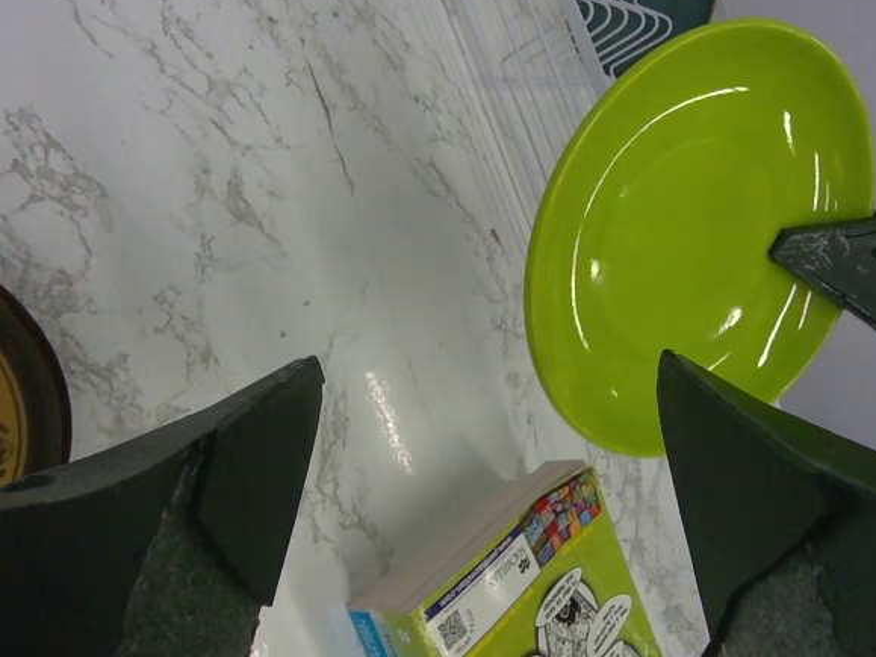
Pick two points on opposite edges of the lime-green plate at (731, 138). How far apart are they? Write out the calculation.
Physical size ≈ 14.6 cm
Edges: (626, 454), (766, 22)
Size in the image = √((766 - 626)² + (454 - 22)²) = 454 px
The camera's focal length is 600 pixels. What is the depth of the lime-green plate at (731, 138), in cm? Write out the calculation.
Depth = focal length × physical size / size in the image = 600 × 14.6 / 454 = 19.3 cm
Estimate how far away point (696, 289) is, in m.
0.23
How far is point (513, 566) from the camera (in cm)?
28.4
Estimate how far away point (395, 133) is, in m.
0.40
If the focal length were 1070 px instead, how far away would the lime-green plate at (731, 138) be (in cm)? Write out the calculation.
Depth = focal length × physical size / size in the image = 1070 × 14.6 / 454 = 34.4 cm
